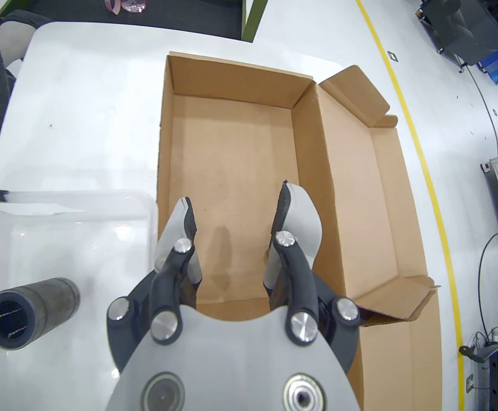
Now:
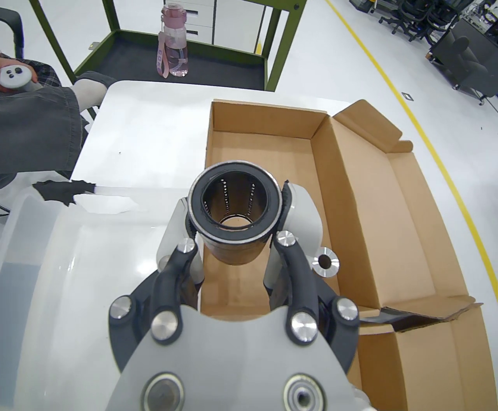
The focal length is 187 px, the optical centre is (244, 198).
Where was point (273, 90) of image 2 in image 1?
[250, 40]
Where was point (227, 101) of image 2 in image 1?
[189, 56]
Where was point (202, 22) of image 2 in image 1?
out of view
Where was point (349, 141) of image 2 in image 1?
[333, 114]
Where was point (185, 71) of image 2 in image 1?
[142, 6]
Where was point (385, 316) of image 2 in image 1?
hidden
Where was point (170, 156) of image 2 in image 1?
[118, 129]
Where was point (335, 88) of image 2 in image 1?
[321, 40]
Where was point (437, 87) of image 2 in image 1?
[422, 49]
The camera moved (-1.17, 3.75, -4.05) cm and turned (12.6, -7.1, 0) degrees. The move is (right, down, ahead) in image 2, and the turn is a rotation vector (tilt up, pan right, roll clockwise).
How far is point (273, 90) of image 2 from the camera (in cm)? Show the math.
Same point in image 1: (250, 40)
Lens distortion: too large to triangulate
Estimated depth ~ 55.3 cm
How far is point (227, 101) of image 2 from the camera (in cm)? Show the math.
Same point in image 1: (189, 56)
Lens distortion: too large to triangulate
Estimated depth ~ 31.4 cm
